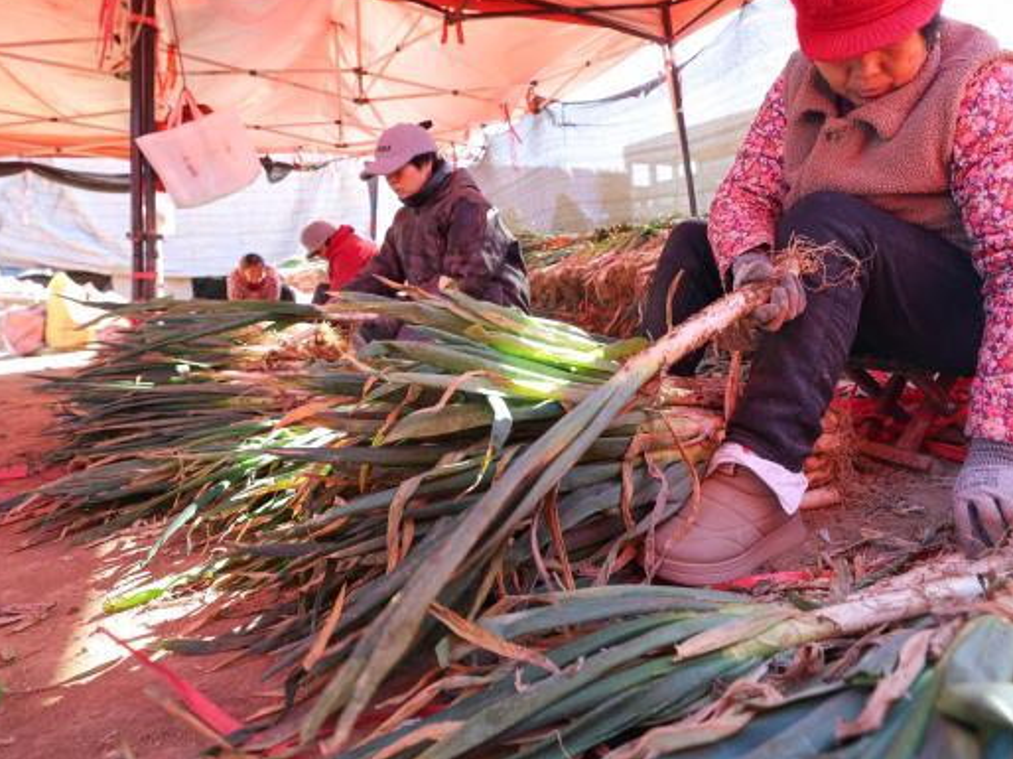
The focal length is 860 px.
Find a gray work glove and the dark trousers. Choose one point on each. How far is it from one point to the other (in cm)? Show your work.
Gray work glove: at (994, 495), depth ≈ 107.9 cm
Dark trousers: at (836, 316), depth ≈ 121.8 cm
Offset in the image plane ≈ 27.7 cm
Depth offset = 121.8 − 107.9 = 13.9 cm
Straight-line distance = √(offset in the image plane² + depth offset²) = √(27.7² + 13.9²) = 31.0 cm
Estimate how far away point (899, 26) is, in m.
1.20
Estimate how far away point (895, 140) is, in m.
1.31
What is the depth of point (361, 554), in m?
1.00
